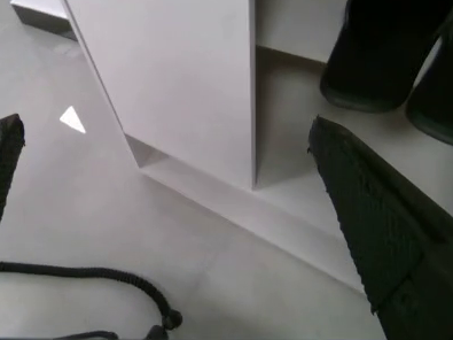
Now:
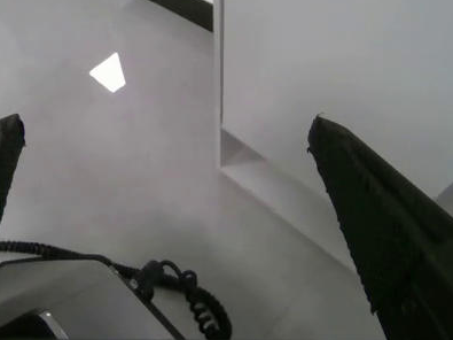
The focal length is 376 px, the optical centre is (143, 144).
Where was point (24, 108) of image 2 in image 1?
out of view
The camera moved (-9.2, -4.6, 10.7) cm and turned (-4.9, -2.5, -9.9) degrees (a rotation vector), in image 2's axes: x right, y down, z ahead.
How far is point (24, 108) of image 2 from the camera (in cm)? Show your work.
Match in image 1: out of view, so can't triangulate
Estimated depth: about 72.3 cm
